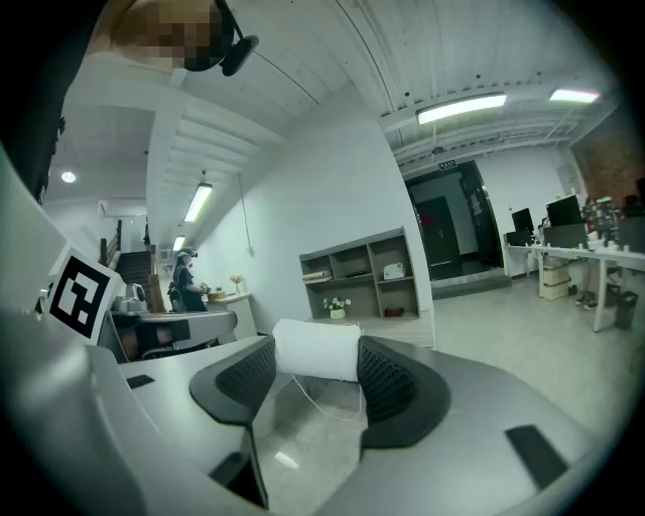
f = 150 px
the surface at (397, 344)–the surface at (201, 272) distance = 4.58 metres
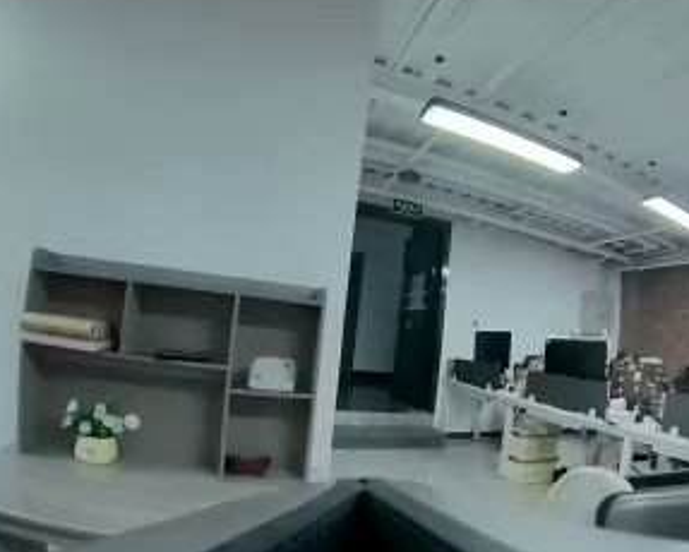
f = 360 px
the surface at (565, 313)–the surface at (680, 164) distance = 2.43 metres
